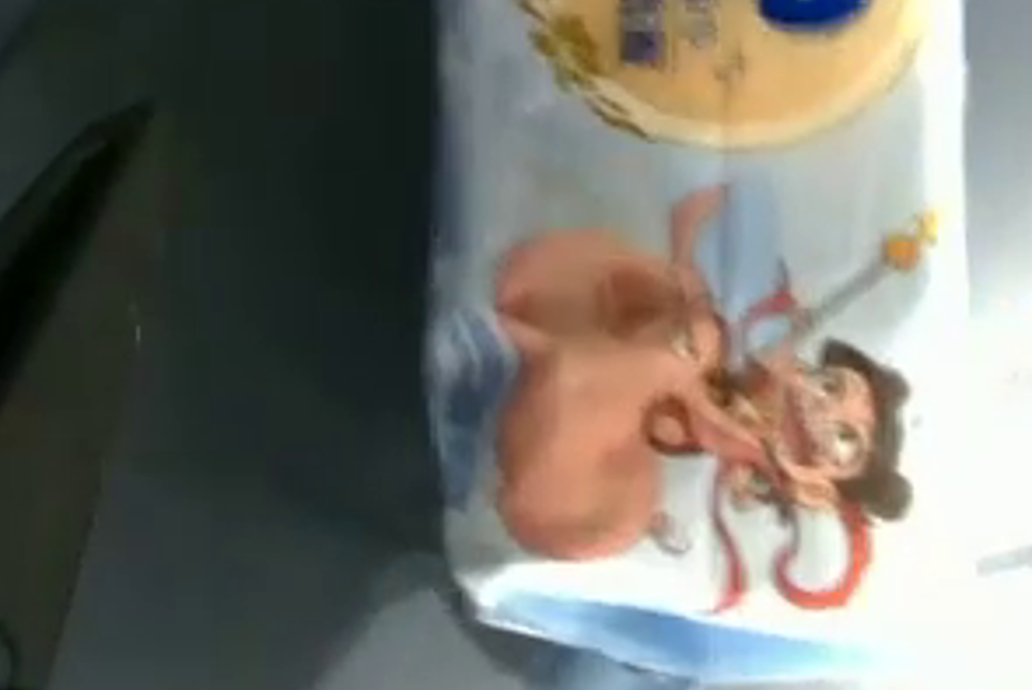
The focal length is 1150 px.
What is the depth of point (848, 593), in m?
0.158
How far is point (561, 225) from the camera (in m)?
0.164
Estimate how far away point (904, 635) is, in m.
0.159
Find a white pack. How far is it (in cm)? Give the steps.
Position in the image: (697, 295)
Edge pixels: (442, 117), (960, 117)
Span in the image = 960 - 442 = 518 px
Actual span: about 7.4 cm
Distance = focal length * actual span / span in the image = 1150 * 7.4 / 518 = 16.4 cm
